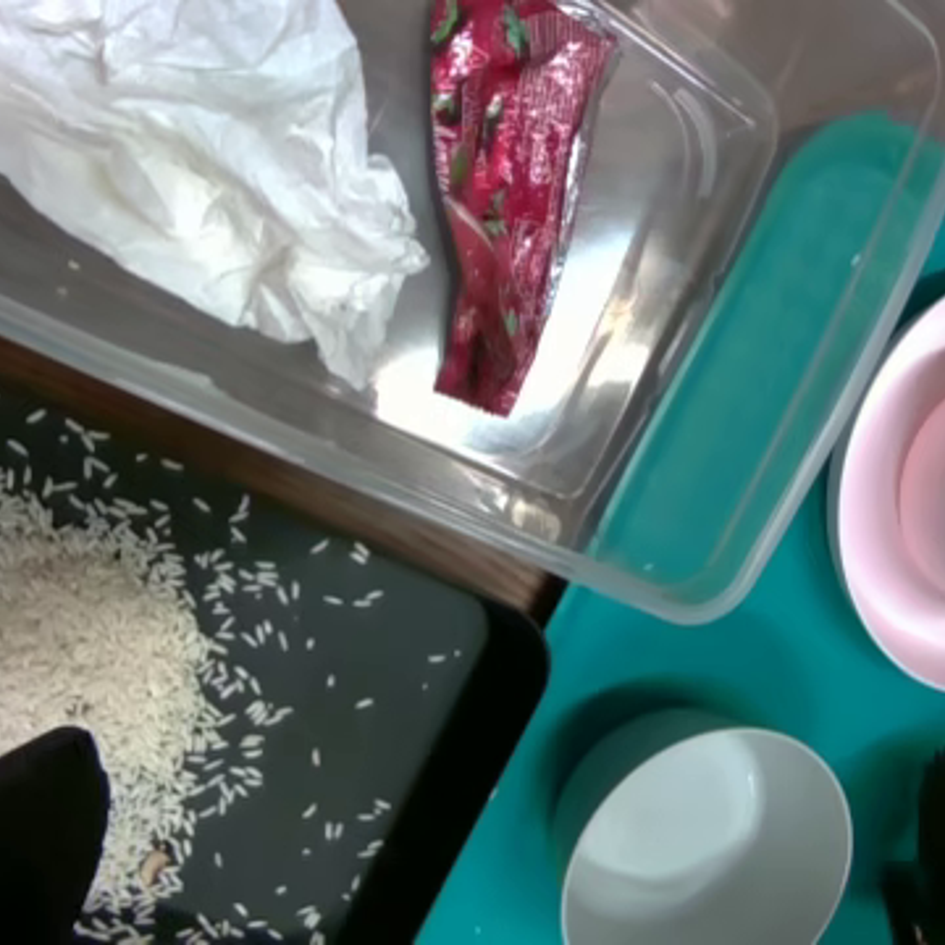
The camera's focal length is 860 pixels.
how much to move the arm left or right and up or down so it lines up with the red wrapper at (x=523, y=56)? You'd go 0.1 inches to the right and 2.9 inches up.
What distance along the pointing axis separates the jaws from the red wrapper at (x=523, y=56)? Close to 8.5 inches.
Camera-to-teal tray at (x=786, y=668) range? Maybe 14.4 inches.
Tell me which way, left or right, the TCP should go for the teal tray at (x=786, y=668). For the teal tray at (x=786, y=668), it's right.
